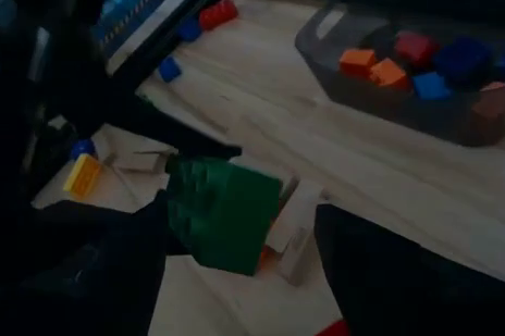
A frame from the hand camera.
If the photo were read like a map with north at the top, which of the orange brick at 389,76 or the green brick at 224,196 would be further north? the orange brick
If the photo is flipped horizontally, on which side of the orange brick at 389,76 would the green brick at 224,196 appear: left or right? right
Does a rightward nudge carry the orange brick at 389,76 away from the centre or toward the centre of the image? away from the centre
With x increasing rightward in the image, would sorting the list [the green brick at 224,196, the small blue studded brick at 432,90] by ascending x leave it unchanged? yes
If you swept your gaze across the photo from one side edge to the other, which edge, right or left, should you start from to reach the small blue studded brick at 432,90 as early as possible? right
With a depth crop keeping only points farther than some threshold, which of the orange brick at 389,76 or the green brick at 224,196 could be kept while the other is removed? the orange brick
